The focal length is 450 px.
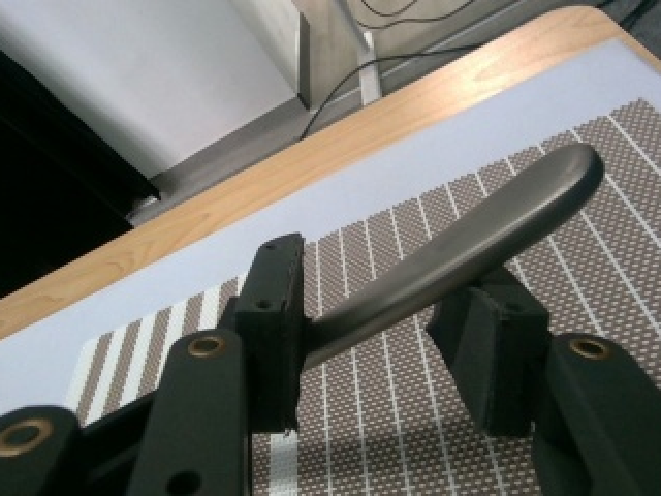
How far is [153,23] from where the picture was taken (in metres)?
1.482

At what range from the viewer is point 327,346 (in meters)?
0.099

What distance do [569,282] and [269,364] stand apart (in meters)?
0.109

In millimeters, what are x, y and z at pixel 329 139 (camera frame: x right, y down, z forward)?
(-1, -73, 301)

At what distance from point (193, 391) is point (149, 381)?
0.581 feet

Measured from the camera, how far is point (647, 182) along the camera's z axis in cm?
14.9

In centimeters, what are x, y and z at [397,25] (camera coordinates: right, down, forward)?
(26.1, -86.3, 173.5)

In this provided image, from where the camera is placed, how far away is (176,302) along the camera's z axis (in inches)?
9.63

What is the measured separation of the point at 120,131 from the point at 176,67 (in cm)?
38.7

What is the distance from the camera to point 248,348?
0.077 metres

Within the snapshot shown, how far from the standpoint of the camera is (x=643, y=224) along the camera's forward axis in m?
0.141

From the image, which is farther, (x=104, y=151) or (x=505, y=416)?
(x=104, y=151)

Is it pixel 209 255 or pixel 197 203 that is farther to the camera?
pixel 197 203

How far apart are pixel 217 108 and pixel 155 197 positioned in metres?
0.514

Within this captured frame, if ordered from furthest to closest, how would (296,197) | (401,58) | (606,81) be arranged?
(401,58)
(296,197)
(606,81)

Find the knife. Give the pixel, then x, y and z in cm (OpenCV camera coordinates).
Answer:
[471,242], at (2.5, -0.1, 8.0)

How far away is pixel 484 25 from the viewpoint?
1441 mm

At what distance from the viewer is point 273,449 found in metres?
0.159
